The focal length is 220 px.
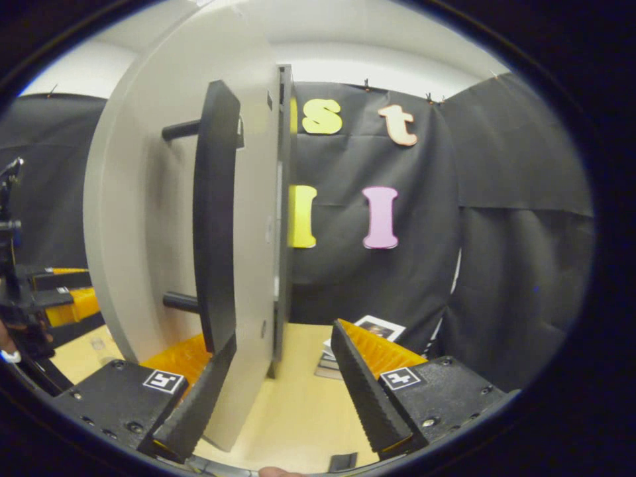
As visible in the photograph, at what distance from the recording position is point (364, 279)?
2.824 feet

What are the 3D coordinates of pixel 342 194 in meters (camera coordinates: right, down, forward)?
(0.105, -0.201, 0.842)

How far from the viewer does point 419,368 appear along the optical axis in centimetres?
7.3

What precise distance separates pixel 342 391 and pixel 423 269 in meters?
0.649

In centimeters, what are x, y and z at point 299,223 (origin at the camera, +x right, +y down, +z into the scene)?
(-7.2, -6.8, 84.4)

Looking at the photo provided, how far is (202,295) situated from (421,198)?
0.917m

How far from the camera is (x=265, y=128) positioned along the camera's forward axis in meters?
0.268

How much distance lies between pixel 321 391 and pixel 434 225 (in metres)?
0.807

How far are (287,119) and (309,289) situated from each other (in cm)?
71.6

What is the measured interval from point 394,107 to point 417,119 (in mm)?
124

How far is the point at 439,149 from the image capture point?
30.28 inches

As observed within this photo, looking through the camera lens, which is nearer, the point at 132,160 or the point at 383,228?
the point at 132,160

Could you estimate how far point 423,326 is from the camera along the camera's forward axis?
34.98 inches

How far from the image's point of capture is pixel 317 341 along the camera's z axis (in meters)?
0.651

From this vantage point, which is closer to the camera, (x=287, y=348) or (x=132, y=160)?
(x=132, y=160)

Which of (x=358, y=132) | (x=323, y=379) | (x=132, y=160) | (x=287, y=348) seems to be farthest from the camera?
(x=358, y=132)

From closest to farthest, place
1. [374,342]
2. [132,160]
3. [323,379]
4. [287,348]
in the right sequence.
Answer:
[132,160] → [374,342] → [323,379] → [287,348]

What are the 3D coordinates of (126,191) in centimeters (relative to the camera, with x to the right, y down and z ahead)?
(-8.5, -2.6, 6.4)

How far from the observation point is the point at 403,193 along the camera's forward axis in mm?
818

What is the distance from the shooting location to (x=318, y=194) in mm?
846

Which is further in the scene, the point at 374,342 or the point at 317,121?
the point at 317,121

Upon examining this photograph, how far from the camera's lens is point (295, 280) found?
0.850 meters

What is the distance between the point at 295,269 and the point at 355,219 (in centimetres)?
33.2
